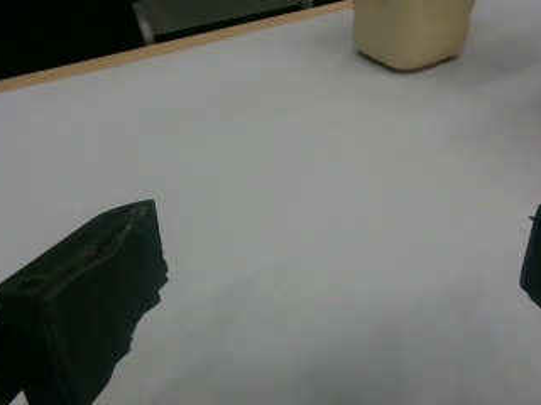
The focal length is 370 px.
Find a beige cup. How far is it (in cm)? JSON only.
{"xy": [408, 31], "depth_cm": 28.7}
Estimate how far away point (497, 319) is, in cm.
14.9
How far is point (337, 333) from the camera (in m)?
0.149
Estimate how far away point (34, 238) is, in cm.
19.5
